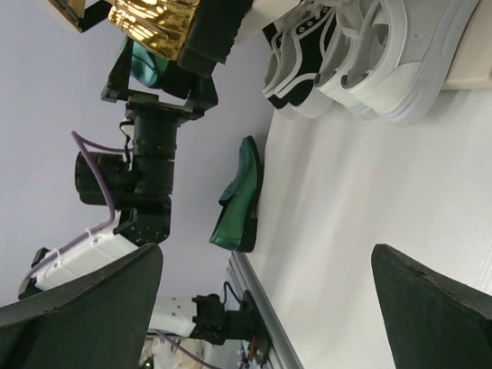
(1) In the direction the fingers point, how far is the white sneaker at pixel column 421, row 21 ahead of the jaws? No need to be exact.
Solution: 25 cm
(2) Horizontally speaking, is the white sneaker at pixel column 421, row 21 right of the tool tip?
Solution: yes
